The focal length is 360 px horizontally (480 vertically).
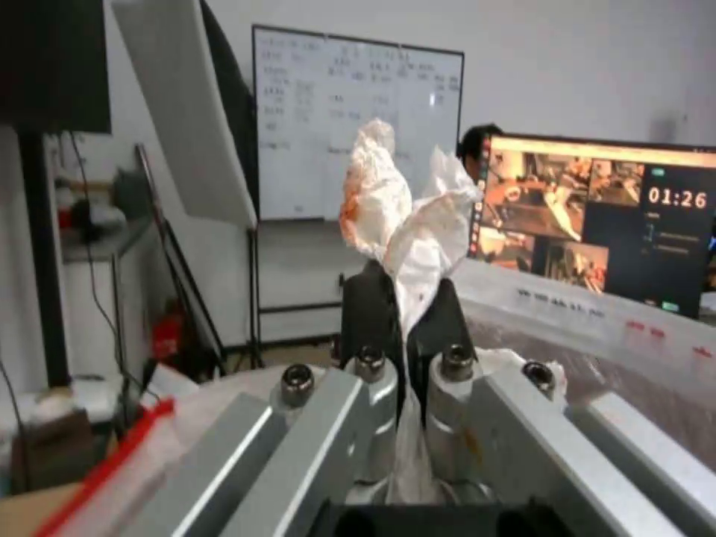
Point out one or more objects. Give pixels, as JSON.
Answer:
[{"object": "stained tissue", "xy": [402, 217]}]

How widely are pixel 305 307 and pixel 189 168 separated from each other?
4.639 ft

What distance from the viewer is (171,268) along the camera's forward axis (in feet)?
7.898

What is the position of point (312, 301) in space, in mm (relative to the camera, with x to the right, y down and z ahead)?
(-365, 200, 2882)

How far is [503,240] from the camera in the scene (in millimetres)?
1153

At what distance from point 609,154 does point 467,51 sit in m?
2.089

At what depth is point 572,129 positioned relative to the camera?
331.2 cm

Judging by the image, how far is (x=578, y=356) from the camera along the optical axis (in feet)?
0.797

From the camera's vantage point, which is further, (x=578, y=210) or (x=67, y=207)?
(x=67, y=207)

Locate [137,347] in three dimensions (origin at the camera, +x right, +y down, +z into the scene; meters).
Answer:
(-1.139, 0.309, 1.858)

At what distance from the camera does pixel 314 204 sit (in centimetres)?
256.1

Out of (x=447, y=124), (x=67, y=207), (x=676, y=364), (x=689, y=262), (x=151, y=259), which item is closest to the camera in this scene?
(x=676, y=364)

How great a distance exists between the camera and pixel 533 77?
10.087 ft

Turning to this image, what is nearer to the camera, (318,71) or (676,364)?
(676,364)

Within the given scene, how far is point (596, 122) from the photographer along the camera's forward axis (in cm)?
338.9

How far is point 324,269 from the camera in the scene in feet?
9.392

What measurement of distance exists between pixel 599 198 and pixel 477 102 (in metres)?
2.114

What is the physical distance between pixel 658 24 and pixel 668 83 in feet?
1.493
